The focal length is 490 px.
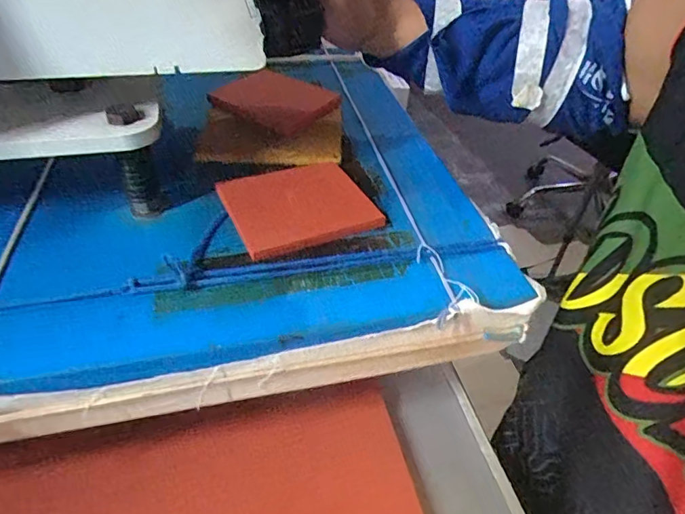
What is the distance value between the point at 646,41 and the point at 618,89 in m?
0.054

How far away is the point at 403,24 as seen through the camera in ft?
1.186

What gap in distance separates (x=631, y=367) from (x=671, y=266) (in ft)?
0.187

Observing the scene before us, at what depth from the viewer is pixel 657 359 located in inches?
8.88

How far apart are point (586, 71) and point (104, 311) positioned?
34.8 cm

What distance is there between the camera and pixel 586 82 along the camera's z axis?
35.0 cm

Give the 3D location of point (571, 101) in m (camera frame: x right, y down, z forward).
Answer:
(0.168, -0.114, 0.363)

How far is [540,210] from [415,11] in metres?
1.952

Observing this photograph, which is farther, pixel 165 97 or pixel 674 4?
pixel 165 97

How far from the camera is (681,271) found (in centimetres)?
20.8

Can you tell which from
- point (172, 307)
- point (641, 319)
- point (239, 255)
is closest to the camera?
point (641, 319)

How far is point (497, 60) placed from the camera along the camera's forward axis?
359 millimetres

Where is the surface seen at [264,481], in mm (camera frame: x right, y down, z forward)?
(-51, 147, 324)

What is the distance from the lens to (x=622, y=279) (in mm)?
250

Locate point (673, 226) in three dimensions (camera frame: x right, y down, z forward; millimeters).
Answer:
(142, -13, 213)

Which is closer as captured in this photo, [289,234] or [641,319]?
[641,319]

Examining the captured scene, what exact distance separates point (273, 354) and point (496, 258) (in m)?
0.152

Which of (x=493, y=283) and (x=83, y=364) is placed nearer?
(x=83, y=364)

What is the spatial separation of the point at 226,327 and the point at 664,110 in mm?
237

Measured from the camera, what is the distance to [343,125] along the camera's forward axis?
16.25 inches

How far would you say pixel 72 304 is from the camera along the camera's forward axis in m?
0.264

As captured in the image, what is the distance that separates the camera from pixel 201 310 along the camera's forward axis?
26.9 centimetres

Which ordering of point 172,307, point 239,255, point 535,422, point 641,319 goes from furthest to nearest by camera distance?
point 535,422
point 239,255
point 172,307
point 641,319
